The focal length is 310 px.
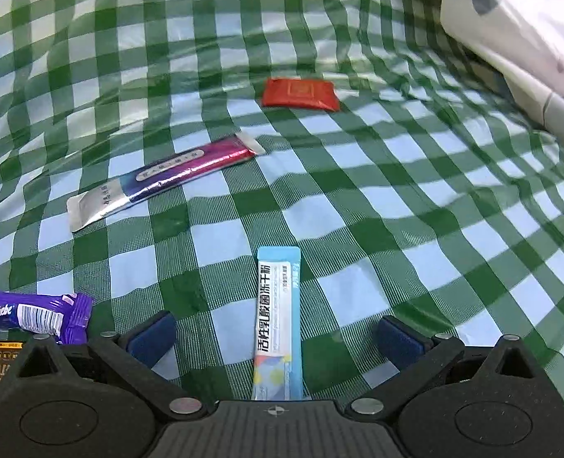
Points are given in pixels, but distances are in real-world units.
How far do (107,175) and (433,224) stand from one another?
0.812ft

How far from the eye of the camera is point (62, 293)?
5.89 inches

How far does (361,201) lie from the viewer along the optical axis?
203 mm

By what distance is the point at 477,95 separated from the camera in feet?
1.220

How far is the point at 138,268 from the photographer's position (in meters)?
0.163

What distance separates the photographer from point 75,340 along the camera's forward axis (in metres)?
0.128

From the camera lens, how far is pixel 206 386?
0.390ft

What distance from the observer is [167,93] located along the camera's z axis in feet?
0.973

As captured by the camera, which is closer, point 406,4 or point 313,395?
point 313,395

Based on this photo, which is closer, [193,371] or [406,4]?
[193,371]

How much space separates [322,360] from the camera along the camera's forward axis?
129 millimetres

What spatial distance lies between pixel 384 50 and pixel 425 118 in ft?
0.590

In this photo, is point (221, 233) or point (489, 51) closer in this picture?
point (221, 233)

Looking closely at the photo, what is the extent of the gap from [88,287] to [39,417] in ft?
0.434

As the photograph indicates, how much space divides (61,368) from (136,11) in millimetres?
365

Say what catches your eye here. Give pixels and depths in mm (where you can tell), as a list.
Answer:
- white plastic bag (528, 42)
- purple candy bar (28, 314): 125 mm
- red packet (301, 93): 306 mm
- light blue stick sachet (278, 322): 140 mm
- purple-and-silver sachet (164, 182): 209 mm

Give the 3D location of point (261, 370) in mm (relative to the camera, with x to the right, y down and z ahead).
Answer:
(-9, 61, 123)

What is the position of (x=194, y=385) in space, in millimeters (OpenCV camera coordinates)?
(-38, 68, 119)
